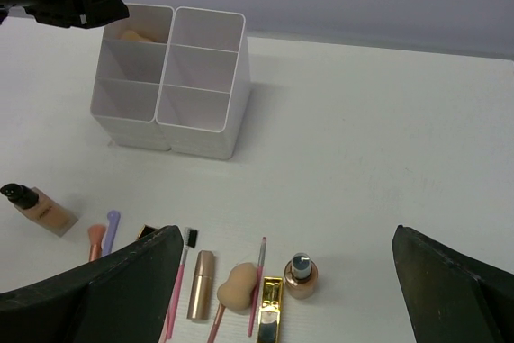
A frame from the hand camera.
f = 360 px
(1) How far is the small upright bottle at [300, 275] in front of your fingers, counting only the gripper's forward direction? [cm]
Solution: 7.9 cm
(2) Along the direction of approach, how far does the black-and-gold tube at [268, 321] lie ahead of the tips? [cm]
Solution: 5.7 cm
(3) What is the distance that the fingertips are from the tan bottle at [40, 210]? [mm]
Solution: 392 mm
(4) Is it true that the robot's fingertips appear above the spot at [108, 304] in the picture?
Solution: yes
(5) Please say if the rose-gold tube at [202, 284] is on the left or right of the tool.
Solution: left
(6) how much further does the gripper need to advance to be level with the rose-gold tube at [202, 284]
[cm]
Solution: 9.9 cm
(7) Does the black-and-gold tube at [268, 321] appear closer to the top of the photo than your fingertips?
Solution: no
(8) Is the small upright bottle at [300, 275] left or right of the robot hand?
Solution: right
